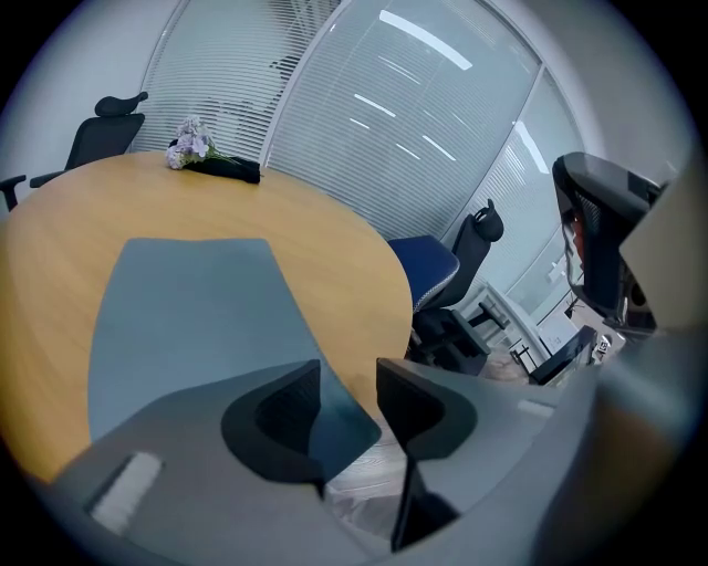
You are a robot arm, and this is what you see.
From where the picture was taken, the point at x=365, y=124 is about 60.2 cm away.
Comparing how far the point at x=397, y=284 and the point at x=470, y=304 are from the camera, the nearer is the point at x=397, y=284.
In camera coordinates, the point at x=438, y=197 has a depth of 81.5 cm.
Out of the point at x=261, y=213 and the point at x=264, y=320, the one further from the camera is the point at x=261, y=213.
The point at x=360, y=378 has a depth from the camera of 12.9 cm.
